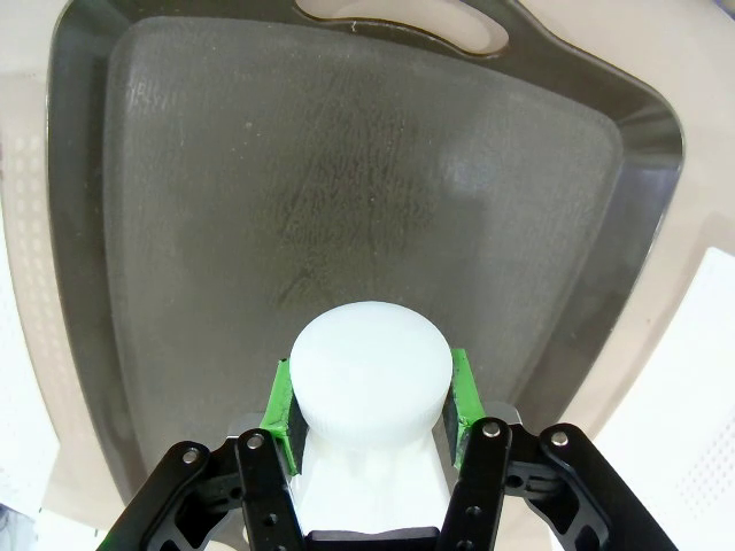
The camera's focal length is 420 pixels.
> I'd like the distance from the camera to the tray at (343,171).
Roughly 0.179 metres.
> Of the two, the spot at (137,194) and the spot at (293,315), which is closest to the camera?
The spot at (137,194).
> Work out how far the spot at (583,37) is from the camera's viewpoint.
Roughly 0.151 metres.
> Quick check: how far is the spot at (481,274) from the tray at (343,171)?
Roughly 0.087 metres.
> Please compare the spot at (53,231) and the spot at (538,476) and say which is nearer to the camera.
The spot at (538,476).
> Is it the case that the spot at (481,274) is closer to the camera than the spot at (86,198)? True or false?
False.
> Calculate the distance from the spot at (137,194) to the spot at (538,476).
Roughly 0.199 metres.
